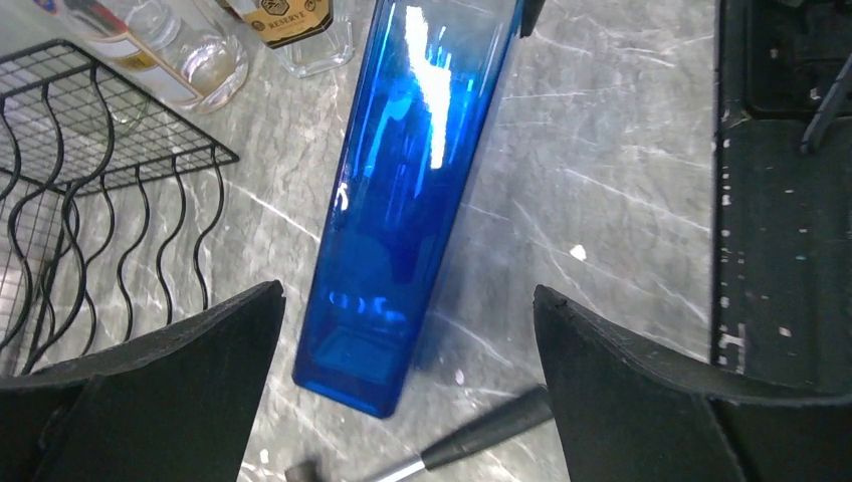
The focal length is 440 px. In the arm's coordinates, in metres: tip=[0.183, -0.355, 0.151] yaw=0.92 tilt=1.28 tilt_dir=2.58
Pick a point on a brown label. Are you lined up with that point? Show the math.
Brown label: pixel (285, 20)
Spot straight below the gripper: (478, 350)
Offset right in the image ≈ -0.124 m
Offset up in the image ≈ 0.237 m
Image right, in the arm's axes = (cos(yaw), sin(yaw)) = (cos(0.92), sin(0.92)) = (0.606, 0.796)
Image up, in the arm's axes = (-sin(yaw), cos(yaw)) = (-0.796, 0.606)
Move = offset right · image right + offset up · image up = -0.124 · (0.606, 0.796) + 0.237 · (-0.796, 0.606) = (-0.264, 0.045) m
New position = tip + move = (0.183, -0.355) + (-0.264, 0.045) = (-0.081, -0.310) m
Length of the move = √((-0.264)² + 0.045²) = 0.268 m
Lined up (within 0.02 m)? 0.268 ≥ 0.02, so no
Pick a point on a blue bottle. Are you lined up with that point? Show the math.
Blue bottle: pixel (439, 42)
Spot straight below the gripper: (478, 350)
Offset right in the image ≈ 0.014 m (measured parallel to the ground, though from here the point appears left of the landing spot)
Offset up in the image ≈ 0.104 m
Image right, in the arm's axes = (cos(yaw), sin(yaw)) = (cos(0.92), sin(0.92)) = (0.606, 0.796)
Image up, in the arm's axes = (-sin(yaw), cos(yaw)) = (-0.796, 0.606)
Move = offset right · image right + offset up · image up = 0.014 · (0.606, 0.796) + 0.104 · (-0.796, 0.606) = (-0.074, 0.074) m
New position = tip + move = (0.183, -0.355) + (-0.074, 0.074) = (0.109, -0.281) m
Length of the move = √((-0.074)² + 0.074²) = 0.105 m
Lined up (within 0.02 m)? 0.105 ≥ 0.02, so no
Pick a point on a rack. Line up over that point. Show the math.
Rack: pixel (95, 141)
Spot straight below the gripper: (478, 350)
Offset right in the image ≈ -0.377 m
Offset up in the image ≈ 0.216 m
Image right, in the arm's axes = (cos(yaw), sin(yaw)) = (cos(0.92), sin(0.92)) = (0.606, 0.796)
Image up, in the arm's axes = (-sin(yaw), cos(yaw)) = (-0.796, 0.606)
Move = offset right · image right + offset up · image up = -0.377 · (0.606, 0.796) + 0.216 · (-0.796, 0.606) = (-0.400, -0.169) m
New position = tip + move = (0.183, -0.355) + (-0.400, -0.169) = (-0.217, -0.524) m
Length of the move = √((-0.400)² + (-0.169)²) = 0.434 m
Lined up before the move (within 0.02 m)? 0.434 ≥ 0.02, so no
